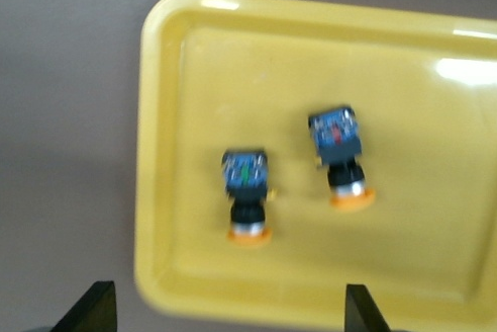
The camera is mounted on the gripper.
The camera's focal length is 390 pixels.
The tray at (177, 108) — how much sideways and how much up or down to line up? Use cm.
left: 5.6 / up: 7.5

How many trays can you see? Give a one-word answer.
One

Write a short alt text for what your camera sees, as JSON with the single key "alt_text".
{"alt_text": "Small electronic parts with orange ends lying in a yellow tray on a grey surface"}

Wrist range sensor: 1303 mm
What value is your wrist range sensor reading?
1303 mm

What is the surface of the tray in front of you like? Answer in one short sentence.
It is smooth and shiny, with bright reflections on it.

